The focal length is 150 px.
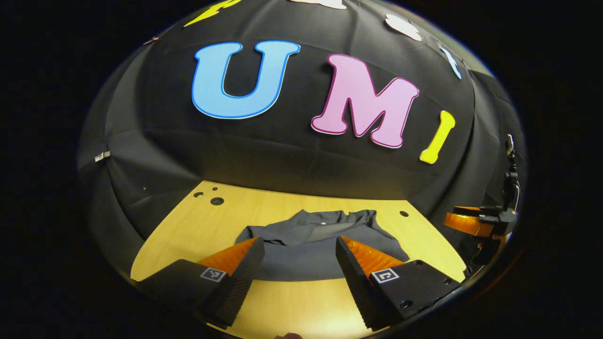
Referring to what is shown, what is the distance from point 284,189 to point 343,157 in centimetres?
27.7

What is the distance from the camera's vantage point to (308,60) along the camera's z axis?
0.26 meters

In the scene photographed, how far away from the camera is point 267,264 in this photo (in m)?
0.29

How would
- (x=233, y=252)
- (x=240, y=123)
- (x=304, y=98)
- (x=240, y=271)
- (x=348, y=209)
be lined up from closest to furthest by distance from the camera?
(x=240, y=271)
(x=233, y=252)
(x=304, y=98)
(x=240, y=123)
(x=348, y=209)

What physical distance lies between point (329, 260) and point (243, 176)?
44.8 centimetres

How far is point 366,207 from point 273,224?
1.343ft

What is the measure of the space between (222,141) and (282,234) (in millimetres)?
381

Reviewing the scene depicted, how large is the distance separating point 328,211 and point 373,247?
0.24 metres

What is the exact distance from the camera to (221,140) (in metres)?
0.43

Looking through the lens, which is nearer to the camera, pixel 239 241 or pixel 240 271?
pixel 240 271

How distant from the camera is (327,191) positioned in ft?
1.99

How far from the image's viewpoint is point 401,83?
0.28 metres

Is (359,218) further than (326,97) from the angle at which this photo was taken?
Yes

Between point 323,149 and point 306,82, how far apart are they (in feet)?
0.79

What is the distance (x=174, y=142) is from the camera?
416mm

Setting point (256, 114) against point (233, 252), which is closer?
point (233, 252)

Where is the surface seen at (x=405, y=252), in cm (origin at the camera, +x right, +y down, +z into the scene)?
(35.9, 31.2, 35.6)

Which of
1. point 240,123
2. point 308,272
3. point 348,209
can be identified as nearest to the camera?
point 308,272

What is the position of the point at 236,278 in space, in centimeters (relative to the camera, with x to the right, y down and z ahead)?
(-4.3, 7.9, 6.9)

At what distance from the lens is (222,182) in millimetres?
583

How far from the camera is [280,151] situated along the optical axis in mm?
472

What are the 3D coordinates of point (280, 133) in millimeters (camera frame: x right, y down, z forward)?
(-60, -133, 423)

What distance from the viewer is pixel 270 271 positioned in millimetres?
277
